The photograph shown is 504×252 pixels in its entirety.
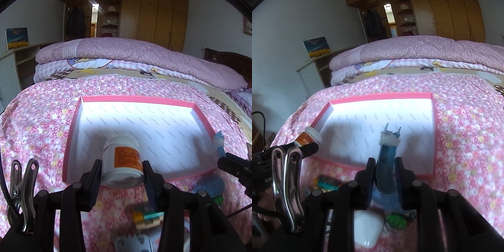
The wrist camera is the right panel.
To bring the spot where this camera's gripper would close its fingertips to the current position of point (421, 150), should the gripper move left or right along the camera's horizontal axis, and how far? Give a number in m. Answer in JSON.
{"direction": "right", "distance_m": 0.061}

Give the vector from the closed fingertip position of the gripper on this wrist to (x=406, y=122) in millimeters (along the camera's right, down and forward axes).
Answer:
(47, -47, 100)

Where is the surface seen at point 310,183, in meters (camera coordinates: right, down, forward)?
(-0.140, 0.115, 0.196)

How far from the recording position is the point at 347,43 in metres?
2.082

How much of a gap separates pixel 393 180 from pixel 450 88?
1.161 ft

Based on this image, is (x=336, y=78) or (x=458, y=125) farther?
(x=336, y=78)

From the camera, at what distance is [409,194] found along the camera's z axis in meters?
0.068

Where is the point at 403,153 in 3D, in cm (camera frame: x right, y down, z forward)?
(4.2, 4.4, 18.7)

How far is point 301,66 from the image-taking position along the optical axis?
1256 mm

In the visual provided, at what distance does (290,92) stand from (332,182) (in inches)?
61.16

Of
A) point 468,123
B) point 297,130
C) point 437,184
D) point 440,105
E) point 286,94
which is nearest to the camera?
point 437,184

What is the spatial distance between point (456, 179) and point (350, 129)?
0.753ft

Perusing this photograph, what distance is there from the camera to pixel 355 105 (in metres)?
0.308

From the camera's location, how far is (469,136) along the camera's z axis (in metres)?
0.168

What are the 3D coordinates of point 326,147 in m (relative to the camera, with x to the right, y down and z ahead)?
(-0.116, 0.046, 0.247)

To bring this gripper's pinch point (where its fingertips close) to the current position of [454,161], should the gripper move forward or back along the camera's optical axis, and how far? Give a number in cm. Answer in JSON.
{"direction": "forward", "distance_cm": 2.4}

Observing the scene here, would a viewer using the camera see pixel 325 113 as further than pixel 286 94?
No

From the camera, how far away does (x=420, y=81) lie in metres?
0.399

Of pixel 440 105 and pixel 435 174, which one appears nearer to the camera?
pixel 435 174

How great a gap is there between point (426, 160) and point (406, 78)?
351 millimetres

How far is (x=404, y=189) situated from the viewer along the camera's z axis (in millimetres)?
72

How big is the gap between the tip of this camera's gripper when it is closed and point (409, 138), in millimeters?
90

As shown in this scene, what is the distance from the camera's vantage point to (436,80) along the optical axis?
1.245 ft

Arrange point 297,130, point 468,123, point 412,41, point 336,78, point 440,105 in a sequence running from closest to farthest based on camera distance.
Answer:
point 468,123 → point 440,105 → point 297,130 → point 412,41 → point 336,78

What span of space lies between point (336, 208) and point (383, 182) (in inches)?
2.08

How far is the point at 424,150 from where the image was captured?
0.178 meters

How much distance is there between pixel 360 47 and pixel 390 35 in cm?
234.6
